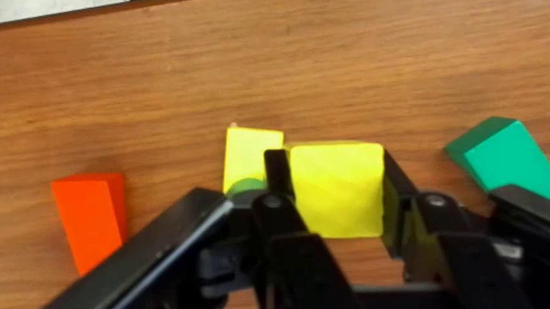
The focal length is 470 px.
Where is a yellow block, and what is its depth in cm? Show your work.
Pixel: (337, 168)
Edge pixels: (335, 142), (335, 237)
Apparent span = 237 - 142 = 95 px
True span: about 3.2 cm
Distance = focal length * true span / apparent span = 470 * 3.2 / 95 = 15.8 cm
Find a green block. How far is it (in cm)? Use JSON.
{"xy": [498, 152], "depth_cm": 21.9}
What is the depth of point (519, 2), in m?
0.24
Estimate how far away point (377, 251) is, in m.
0.26
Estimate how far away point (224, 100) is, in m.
0.26
